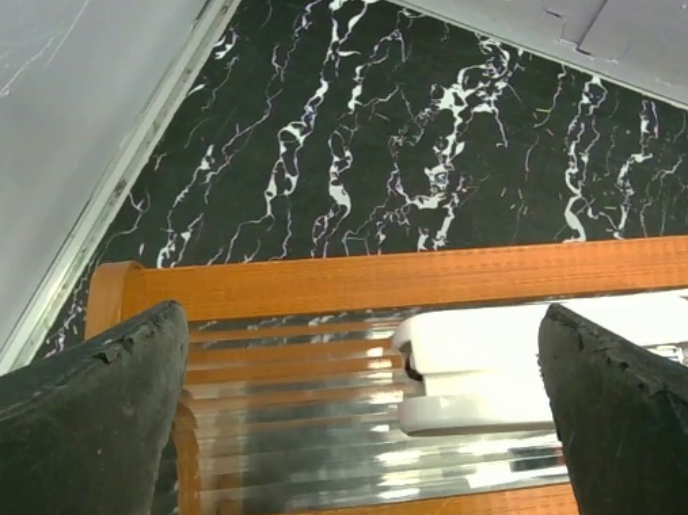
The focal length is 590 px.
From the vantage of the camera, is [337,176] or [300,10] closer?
[337,176]

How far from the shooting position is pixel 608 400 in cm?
10.4

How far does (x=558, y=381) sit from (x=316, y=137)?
459 mm

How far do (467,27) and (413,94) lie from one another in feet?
0.350

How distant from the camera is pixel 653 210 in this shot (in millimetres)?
548

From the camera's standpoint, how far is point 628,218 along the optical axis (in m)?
0.544

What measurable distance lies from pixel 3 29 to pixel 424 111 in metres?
0.356

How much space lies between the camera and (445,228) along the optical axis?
535 millimetres

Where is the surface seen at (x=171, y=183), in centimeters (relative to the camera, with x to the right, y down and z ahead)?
(-15.7, -6.8, 54.2)

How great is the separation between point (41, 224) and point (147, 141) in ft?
0.393

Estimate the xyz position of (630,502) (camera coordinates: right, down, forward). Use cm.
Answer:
(4.8, 4.1, 9.6)

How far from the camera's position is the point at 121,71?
0.534 meters

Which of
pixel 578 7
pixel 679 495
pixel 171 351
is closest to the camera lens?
pixel 679 495

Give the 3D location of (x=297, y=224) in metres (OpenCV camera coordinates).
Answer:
(-0.041, -0.030, 0.532)

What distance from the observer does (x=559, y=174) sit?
1.826 ft

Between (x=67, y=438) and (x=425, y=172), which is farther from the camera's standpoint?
(x=425, y=172)

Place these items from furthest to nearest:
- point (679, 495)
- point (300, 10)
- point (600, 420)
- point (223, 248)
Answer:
1. point (300, 10)
2. point (223, 248)
3. point (600, 420)
4. point (679, 495)

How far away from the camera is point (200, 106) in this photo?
57.2 centimetres

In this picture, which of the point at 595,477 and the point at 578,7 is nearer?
the point at 595,477

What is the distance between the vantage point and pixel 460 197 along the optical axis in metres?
0.545

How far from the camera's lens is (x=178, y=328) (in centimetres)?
14.5

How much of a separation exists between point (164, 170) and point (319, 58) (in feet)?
0.628

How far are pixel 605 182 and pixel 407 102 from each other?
20.9cm
